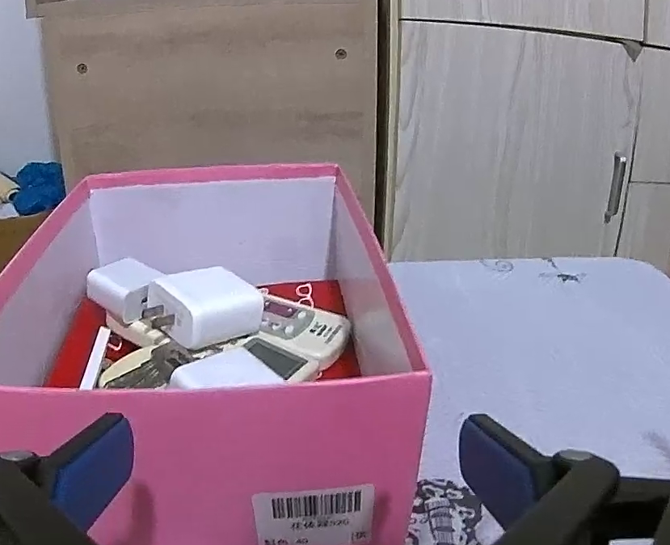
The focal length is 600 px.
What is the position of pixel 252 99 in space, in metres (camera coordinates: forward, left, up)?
(0.800, 0.111, 0.238)

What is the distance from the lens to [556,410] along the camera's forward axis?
0.373 meters

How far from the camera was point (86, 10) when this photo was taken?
0.722m

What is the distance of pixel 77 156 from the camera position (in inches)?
31.83

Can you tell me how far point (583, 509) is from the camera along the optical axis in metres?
0.079

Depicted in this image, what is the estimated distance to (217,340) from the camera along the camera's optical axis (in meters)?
0.365

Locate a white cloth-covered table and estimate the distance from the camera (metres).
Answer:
(566,365), 0.421 metres

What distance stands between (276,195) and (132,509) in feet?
0.976

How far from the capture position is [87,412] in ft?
0.678

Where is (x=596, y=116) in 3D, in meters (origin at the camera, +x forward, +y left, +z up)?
(0.828, -0.396, 0.233)

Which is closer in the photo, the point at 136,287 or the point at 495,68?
the point at 136,287

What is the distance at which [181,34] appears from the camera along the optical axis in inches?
29.63

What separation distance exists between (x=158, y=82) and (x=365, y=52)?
28.7 centimetres

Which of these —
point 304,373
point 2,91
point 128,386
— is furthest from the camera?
point 2,91

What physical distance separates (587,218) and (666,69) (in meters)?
0.277

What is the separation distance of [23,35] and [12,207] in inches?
14.74

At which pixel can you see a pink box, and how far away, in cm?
[203,430], 21.4 cm

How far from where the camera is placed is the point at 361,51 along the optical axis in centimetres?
78.5

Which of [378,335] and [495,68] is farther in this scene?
[495,68]
